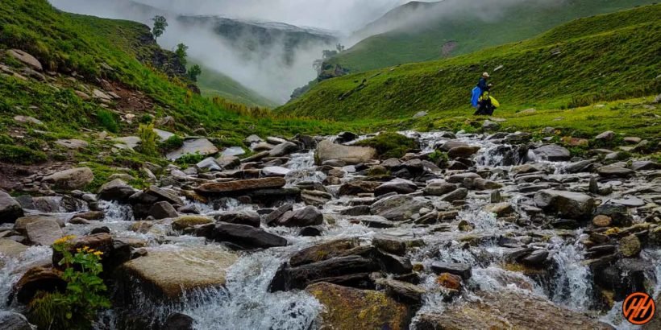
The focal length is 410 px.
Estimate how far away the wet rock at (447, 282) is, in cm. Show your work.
Opposite edges: (436, 277), (461, 285)
Physical span: about 38.7 cm
Span in pixels = sqrt((461 - 436)^2 + (285 - 277)^2) = 26 px
Depth = focal length * physical span / span in pixels = 410 * 38.7 / 26 = 610.3 cm
